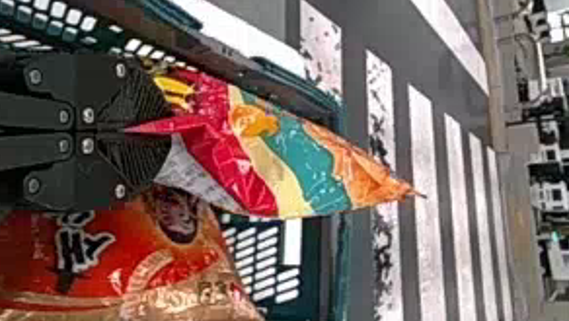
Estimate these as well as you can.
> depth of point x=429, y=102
3.64 metres
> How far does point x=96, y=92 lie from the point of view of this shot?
0.19 metres
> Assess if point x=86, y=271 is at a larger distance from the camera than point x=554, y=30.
No
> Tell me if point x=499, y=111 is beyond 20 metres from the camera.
No
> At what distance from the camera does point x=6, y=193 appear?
0.16 metres
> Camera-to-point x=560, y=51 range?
8.48 metres
